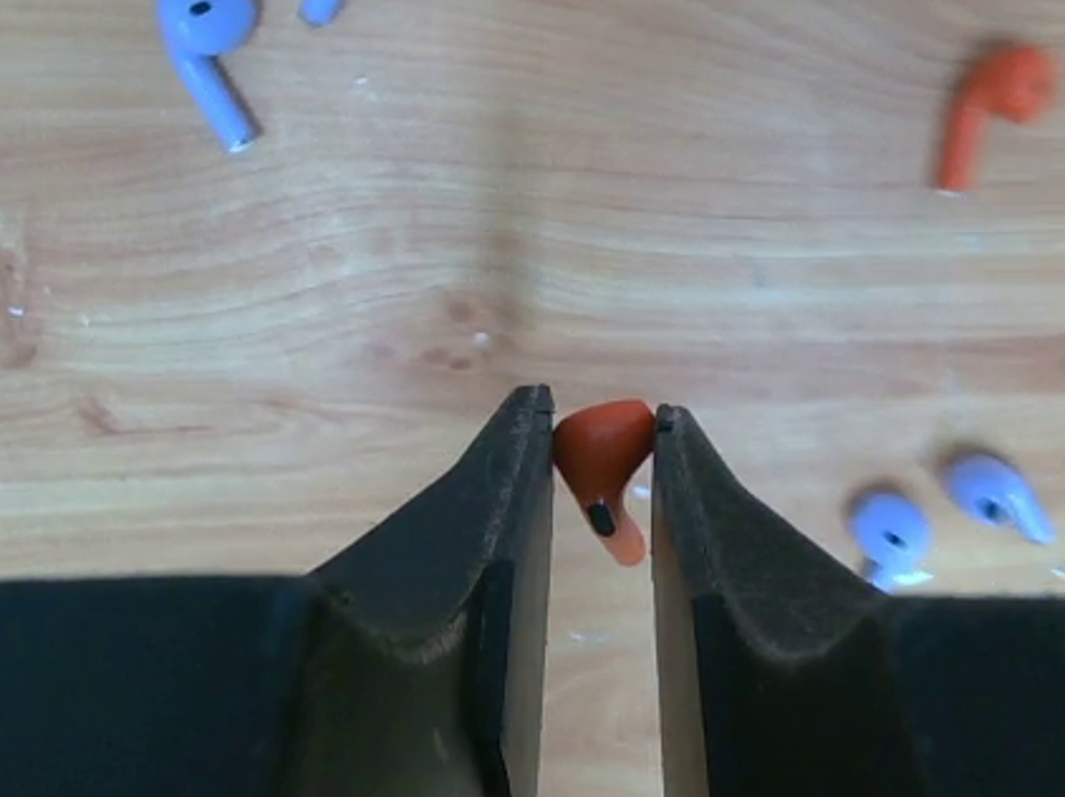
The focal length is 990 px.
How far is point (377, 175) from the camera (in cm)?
19.4
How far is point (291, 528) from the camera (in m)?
0.21
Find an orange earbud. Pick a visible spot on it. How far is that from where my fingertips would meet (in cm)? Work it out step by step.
Where the fingertips would meet: pixel (601, 424), depth ≈ 14.9 cm
Orange earbud: pixel (1008, 84), depth ≈ 19.2 cm
Ahead = object depth − fingertip depth = 19.2 − 14.9 = 4.3 cm
Right of the fingertips ≈ 7.9 cm
Down from the fingertips ≈ -6.1 cm
Total distance = √(ahead² + right² + down²) = √(4.3² + 7.9² + (-6.1)²) = 10.9 cm
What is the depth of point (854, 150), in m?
0.20
